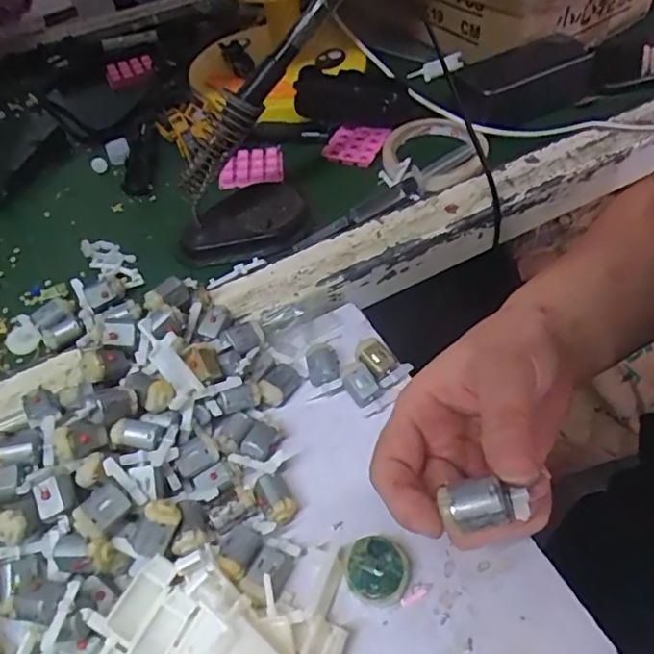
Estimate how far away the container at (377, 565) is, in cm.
31.1
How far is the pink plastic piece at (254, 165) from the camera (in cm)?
54.5
